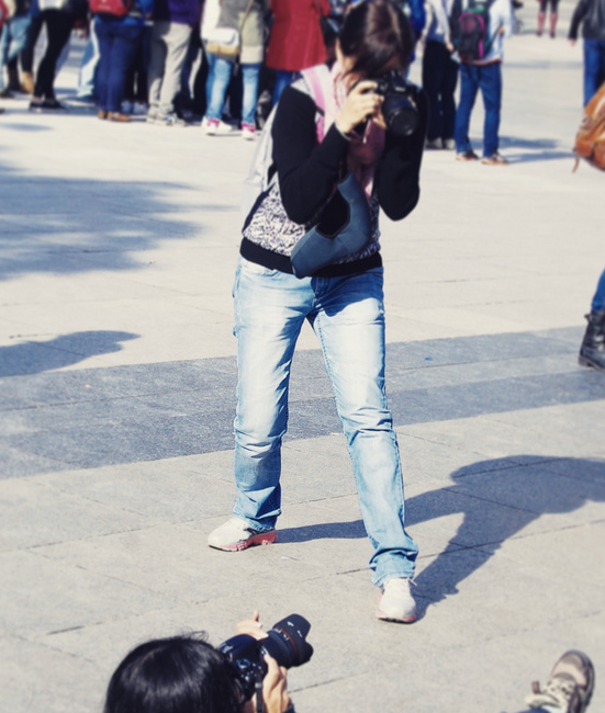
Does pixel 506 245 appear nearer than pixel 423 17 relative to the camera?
Yes

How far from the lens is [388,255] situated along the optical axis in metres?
10.5

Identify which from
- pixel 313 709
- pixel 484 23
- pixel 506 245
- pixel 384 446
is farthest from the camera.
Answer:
pixel 484 23

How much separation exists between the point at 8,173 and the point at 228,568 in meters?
7.50

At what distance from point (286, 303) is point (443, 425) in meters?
2.12

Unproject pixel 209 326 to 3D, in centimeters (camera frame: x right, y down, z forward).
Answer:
(-46, -15, 816)

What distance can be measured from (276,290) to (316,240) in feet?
0.98

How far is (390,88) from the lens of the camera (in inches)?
176

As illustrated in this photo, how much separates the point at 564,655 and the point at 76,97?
552 inches

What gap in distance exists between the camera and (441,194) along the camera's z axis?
13392mm

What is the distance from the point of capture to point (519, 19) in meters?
36.3

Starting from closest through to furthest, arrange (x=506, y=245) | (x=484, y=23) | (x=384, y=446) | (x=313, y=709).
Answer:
(x=313, y=709) < (x=384, y=446) < (x=506, y=245) < (x=484, y=23)

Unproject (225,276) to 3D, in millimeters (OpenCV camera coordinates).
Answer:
(-432, -447, 9358)

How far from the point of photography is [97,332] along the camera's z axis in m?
7.79

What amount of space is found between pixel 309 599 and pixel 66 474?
1266 mm

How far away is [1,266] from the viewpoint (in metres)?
9.04

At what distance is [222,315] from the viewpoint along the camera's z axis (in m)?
8.42

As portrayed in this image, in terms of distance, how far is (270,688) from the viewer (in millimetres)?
3041

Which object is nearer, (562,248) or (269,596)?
(269,596)

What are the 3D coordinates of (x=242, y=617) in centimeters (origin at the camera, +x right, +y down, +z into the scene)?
(-17, 73, 466)

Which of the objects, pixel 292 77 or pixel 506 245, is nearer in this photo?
pixel 506 245

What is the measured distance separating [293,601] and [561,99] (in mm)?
18224

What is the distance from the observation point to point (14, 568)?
4.85 m
